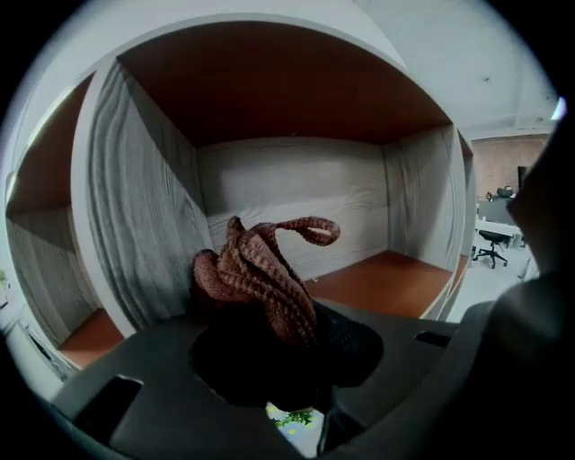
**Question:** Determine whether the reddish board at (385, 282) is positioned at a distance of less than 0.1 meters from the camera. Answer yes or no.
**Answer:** No.

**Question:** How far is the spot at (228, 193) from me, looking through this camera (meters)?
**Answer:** 0.157 meters.

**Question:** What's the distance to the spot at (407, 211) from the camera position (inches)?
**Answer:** 7.4 inches.

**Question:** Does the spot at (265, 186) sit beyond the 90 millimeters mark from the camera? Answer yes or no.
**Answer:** Yes.

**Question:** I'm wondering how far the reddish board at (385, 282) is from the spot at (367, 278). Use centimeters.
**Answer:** 2.7 centimeters.

